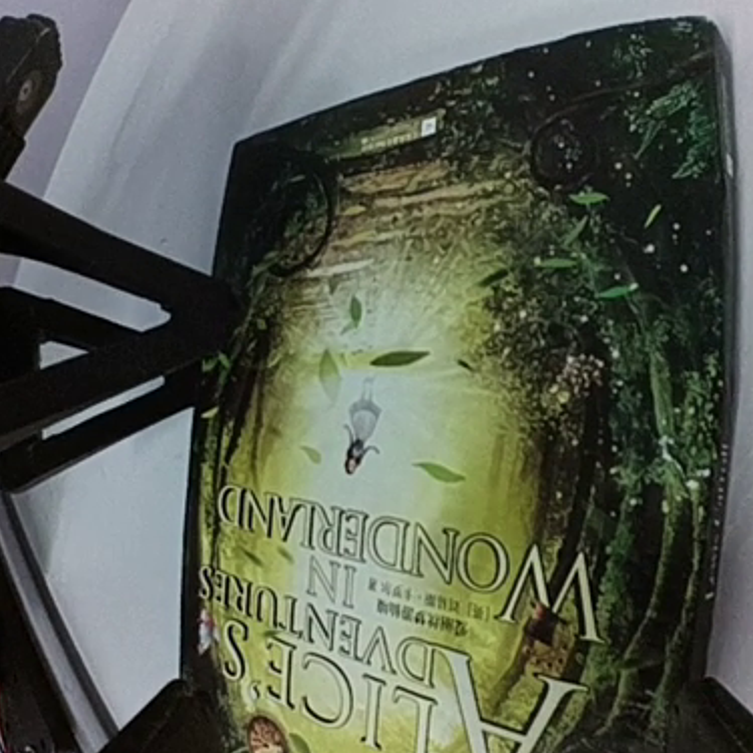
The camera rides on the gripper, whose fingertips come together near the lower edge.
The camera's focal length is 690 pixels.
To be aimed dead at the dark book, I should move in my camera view up.
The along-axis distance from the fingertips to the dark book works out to 5.8 cm.
